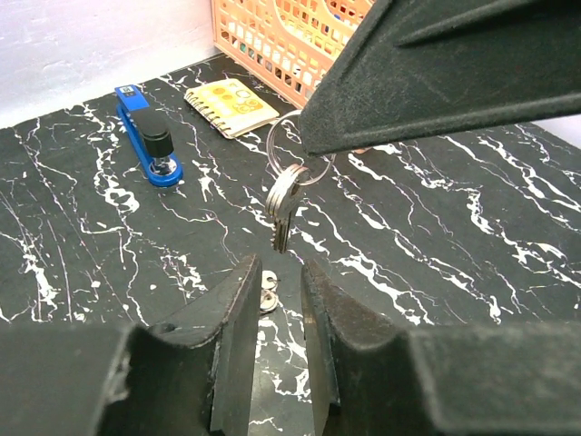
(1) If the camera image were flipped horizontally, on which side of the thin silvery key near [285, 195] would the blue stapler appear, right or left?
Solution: right
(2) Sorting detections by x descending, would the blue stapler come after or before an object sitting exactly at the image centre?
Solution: after
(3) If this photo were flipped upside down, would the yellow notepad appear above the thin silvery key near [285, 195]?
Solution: no
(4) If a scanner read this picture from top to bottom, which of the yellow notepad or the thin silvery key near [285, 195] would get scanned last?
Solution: the thin silvery key
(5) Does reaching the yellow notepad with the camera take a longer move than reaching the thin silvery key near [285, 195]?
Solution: yes
